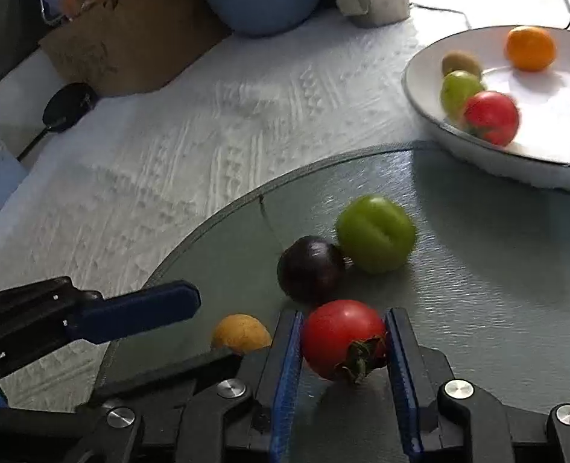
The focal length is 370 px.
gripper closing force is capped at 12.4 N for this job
1. Estimate the camera's range to the green fruit at (375, 234). [centimeters] Format: JSON
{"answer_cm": 13.7}
2. Tell me how far it is between the white bowl at (546, 170) and the red tomato at (344, 346). [centimeters] Format: JSON
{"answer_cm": 10.6}
3. Using depth, how far is the green fruit at (375, 234) from the cardboard box at (129, 31)? [centimeters] Format: JSON
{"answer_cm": 37.5}
4. checking depth order, the red tomato at (344, 346) or the dark plum at (311, 268) nearer the camera? Format: JSON
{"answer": "red tomato"}
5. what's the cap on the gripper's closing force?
the closing force is capped at 12.4 N.
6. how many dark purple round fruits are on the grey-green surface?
just one
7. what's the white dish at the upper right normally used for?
it's normally used for holding or serving food.
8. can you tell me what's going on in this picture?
a black gripper is reaching over a grey-green round surface with a few small fruit-like items on it, next to a white dish holding more of them.
